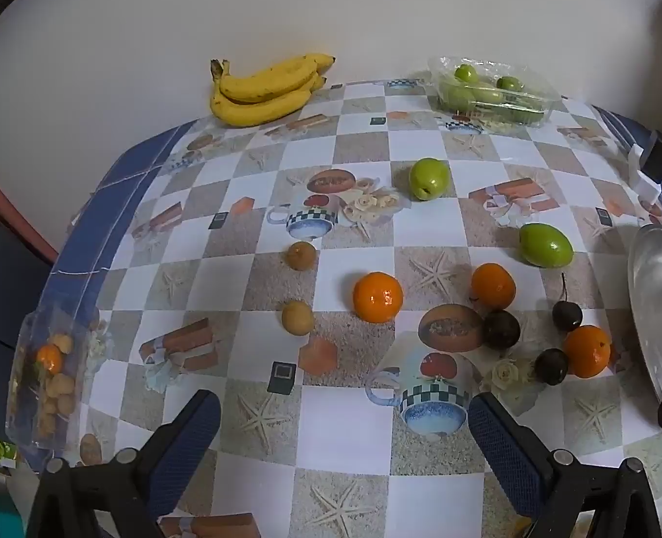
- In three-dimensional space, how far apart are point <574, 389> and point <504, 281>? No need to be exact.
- 11 centimeters
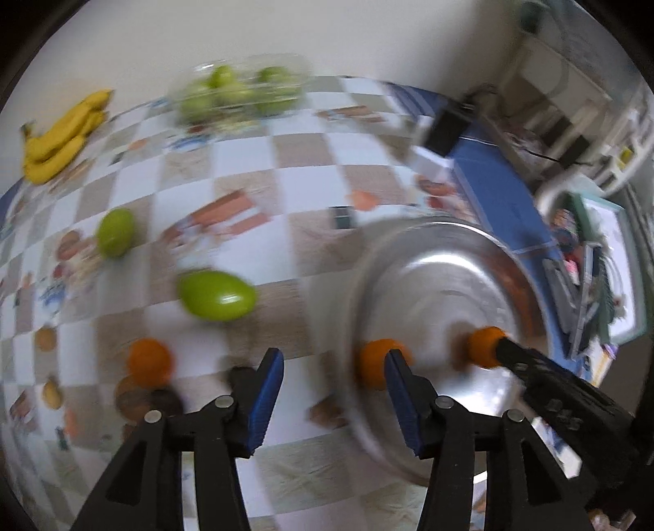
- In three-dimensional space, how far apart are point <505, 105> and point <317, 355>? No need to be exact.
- 68 centimeters
